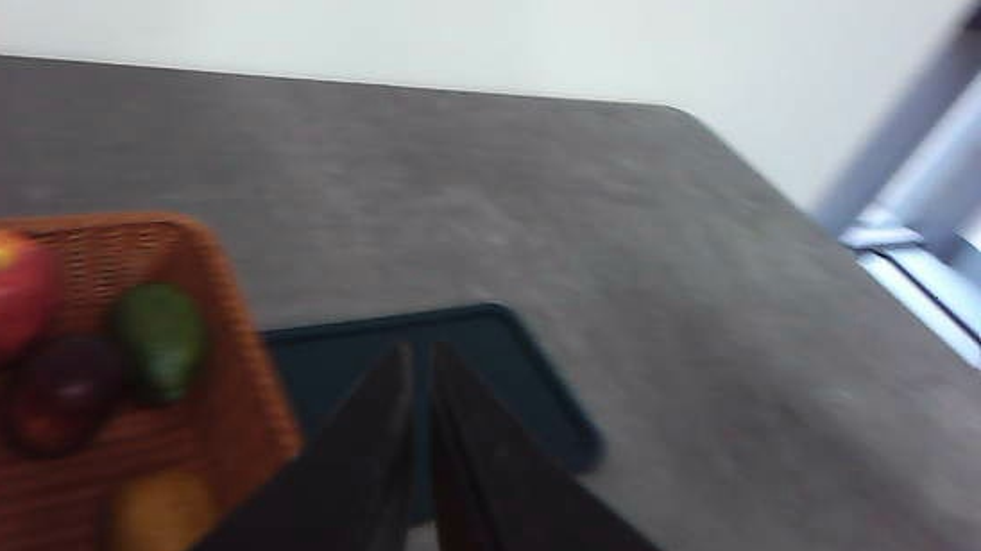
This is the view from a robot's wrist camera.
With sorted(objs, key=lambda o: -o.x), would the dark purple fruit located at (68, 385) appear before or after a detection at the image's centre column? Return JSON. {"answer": "after"}
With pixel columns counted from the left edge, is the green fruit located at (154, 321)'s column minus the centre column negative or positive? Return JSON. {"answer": "negative"}
